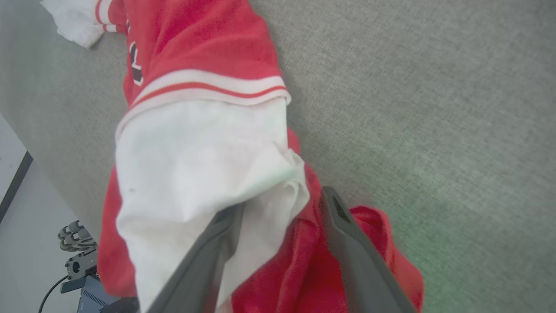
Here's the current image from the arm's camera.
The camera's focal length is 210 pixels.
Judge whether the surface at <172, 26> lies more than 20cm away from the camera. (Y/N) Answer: N
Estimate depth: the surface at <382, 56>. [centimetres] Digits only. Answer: 12.0
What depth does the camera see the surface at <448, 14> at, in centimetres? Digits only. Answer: 11.3
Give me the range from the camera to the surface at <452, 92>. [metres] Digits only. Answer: 0.108
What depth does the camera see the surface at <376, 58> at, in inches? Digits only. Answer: 4.7
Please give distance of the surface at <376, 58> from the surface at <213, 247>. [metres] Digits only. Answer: 0.125
